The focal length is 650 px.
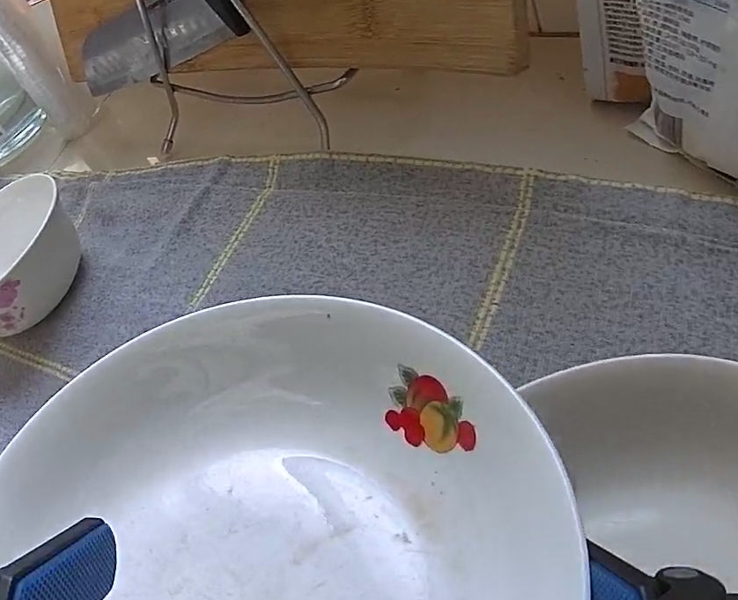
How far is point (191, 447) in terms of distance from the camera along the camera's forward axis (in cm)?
17.2

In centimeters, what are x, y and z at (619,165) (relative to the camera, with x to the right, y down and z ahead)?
(11.7, -6.5, 28.8)

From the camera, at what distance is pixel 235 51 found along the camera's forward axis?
35.0cm

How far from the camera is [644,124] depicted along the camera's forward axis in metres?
0.300

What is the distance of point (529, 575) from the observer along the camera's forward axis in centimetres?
11.5

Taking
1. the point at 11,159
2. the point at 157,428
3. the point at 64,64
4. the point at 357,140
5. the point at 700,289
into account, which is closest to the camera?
the point at 157,428

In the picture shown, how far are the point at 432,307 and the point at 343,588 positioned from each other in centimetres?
15.0

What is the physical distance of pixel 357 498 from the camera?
155 millimetres

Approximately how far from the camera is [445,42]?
279 millimetres

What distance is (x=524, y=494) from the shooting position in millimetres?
124

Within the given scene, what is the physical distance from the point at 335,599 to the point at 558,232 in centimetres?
19.0

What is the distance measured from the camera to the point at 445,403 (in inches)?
5.80

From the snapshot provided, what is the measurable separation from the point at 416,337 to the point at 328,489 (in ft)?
0.144

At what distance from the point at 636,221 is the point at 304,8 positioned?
0.621ft

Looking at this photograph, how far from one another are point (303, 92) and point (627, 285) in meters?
0.195

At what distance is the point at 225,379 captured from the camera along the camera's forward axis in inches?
6.81

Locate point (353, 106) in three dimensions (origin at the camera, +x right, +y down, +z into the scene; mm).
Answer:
(-8, -116, 383)

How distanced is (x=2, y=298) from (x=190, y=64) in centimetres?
17.9

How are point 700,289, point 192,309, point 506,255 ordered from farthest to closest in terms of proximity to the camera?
point 192,309 > point 506,255 > point 700,289

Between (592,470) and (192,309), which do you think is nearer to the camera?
(592,470)

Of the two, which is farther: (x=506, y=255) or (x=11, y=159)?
(x=11, y=159)

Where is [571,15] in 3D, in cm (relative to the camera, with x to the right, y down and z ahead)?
(12.2, -17.3, 35.6)

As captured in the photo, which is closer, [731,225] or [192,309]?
[731,225]
